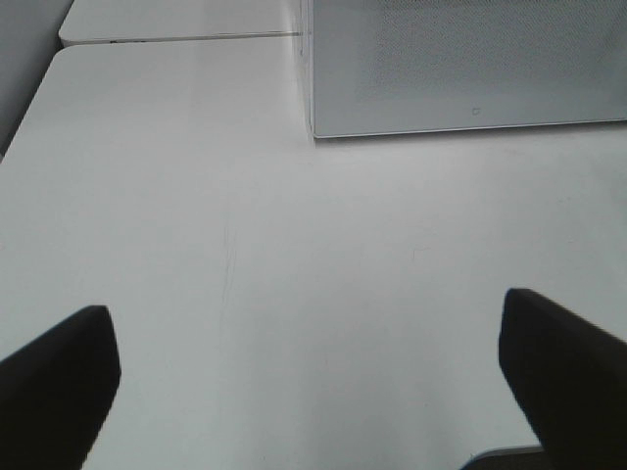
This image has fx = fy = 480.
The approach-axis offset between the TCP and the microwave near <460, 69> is 377 millimeters.
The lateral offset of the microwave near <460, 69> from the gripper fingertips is 147 millimeters right.
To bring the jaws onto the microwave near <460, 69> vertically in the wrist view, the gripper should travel 37 millimeters up.
